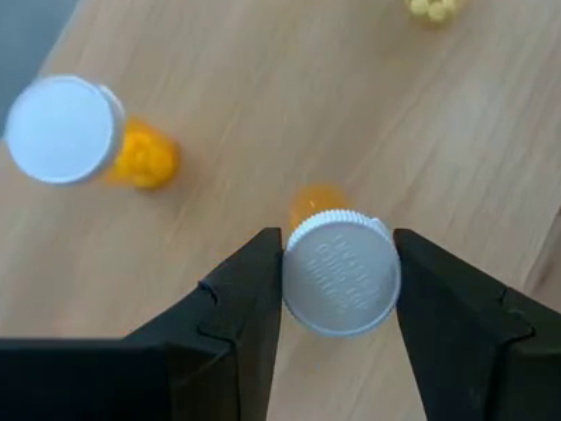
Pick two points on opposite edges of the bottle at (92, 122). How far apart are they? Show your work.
Actual span ~ 2.3 cm
Edge pixels: (90, 180), (95, 84)
Span in the image = sqrt((95 - 90)**2 + (180 - 84)**2) = 96 px
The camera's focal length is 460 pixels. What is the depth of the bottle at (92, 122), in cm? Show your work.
Distance = focal length * actual span / span in the image = 460 * 2.3 / 96 = 11.0 cm
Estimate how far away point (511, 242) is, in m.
0.16
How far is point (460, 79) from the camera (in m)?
0.17
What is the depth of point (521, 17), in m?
0.17
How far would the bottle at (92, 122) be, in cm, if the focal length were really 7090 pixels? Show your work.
Distance = focal length * actual span / span in the image = 7090 * 2.3 / 96 = 169.9 cm
